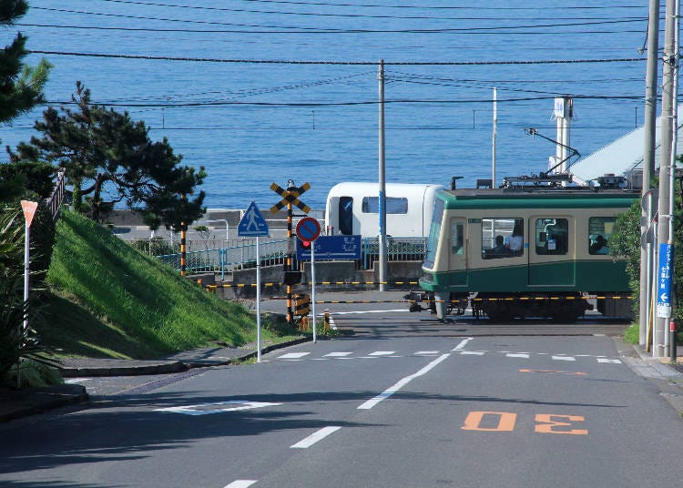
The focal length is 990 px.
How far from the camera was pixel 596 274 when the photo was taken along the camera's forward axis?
27.6 metres

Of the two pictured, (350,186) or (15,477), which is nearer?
(15,477)

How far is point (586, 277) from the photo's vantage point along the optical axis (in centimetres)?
2758

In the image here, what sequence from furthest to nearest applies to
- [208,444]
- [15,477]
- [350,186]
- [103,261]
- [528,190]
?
1. [350,186]
2. [528,190]
3. [103,261]
4. [208,444]
5. [15,477]

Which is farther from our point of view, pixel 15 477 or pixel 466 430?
pixel 466 430

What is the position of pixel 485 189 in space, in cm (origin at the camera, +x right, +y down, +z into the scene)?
(416, -156, 2842)

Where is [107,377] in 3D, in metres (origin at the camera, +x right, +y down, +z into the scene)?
(-3.74, 2.13, 15.77)

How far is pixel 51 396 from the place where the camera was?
12.3 meters

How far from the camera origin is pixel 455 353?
20.7 metres

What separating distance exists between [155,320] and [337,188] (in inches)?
950

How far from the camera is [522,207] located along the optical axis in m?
27.5

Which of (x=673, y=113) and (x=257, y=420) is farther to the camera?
(x=673, y=113)

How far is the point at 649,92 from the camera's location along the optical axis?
68.6ft

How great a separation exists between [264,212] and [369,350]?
116 feet

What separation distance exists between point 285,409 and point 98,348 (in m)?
7.53

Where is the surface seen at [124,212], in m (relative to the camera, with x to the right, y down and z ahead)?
(-12.59, -1.82, 57.12)

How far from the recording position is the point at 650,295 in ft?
67.3

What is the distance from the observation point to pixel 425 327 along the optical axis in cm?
2775

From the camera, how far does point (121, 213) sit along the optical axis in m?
57.0

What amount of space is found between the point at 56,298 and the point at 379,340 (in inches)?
343

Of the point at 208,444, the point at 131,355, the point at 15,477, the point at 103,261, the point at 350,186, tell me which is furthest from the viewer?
the point at 350,186

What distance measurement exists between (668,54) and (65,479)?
48.8 ft

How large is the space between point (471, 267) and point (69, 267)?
11813 mm
